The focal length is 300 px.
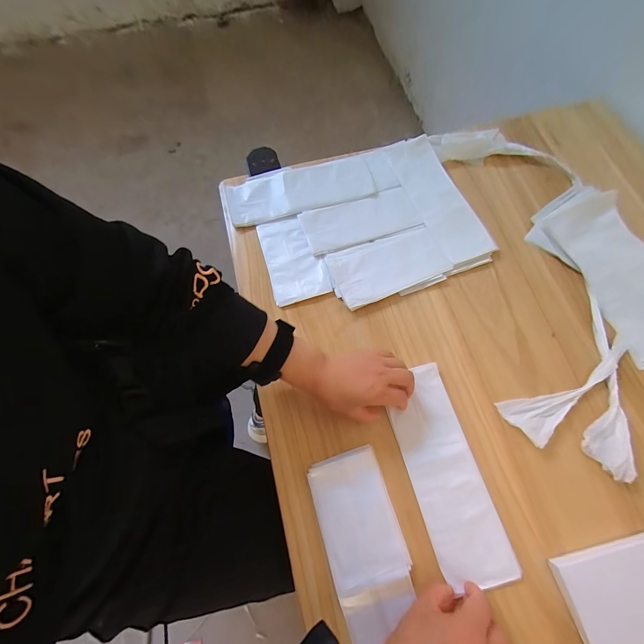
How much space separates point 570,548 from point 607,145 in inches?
27.26

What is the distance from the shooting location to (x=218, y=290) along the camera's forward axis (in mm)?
289

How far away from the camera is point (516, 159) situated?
0.550 meters

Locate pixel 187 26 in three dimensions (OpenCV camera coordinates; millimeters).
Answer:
(-809, -1783, 1794)

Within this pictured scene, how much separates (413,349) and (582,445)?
235 millimetres

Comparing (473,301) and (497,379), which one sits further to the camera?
(473,301)

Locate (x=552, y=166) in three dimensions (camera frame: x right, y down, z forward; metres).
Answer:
(0.413, -0.279, 0.534)

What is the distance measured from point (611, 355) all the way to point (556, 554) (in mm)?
266

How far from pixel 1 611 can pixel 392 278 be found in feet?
1.557

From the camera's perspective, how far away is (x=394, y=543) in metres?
0.342

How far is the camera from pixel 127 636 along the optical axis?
2.441 ft

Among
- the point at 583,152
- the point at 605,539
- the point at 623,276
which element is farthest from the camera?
the point at 583,152

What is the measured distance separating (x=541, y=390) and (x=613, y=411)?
8.3 cm

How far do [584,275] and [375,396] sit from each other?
1.293 feet

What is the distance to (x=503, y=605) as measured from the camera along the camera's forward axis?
32.4cm

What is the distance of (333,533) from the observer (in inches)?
13.65

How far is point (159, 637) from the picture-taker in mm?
745

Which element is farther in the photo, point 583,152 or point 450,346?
point 583,152

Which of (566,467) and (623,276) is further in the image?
(623,276)

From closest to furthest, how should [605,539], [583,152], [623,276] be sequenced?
[605,539], [623,276], [583,152]

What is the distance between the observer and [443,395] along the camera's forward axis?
1.301 feet

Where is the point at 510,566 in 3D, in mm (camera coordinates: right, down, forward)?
(212, 275, 334)

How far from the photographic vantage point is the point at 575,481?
0.363 meters
